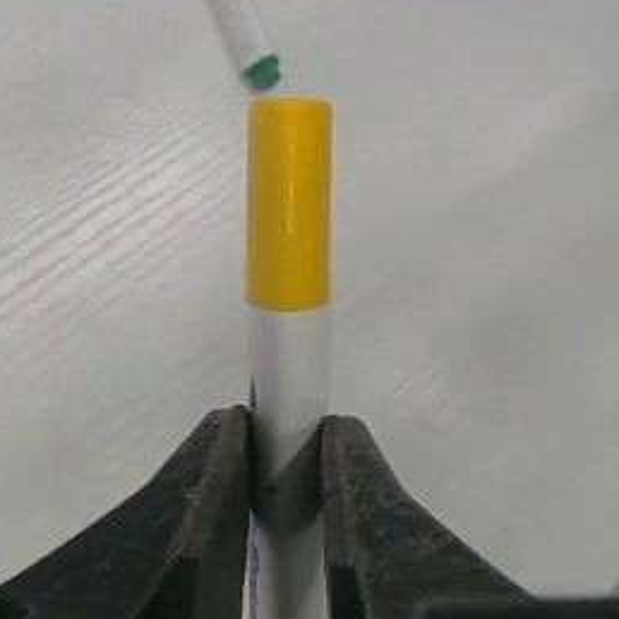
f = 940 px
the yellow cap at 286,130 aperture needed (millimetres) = 12
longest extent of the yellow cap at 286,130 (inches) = 1.2
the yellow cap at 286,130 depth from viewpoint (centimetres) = 13.2
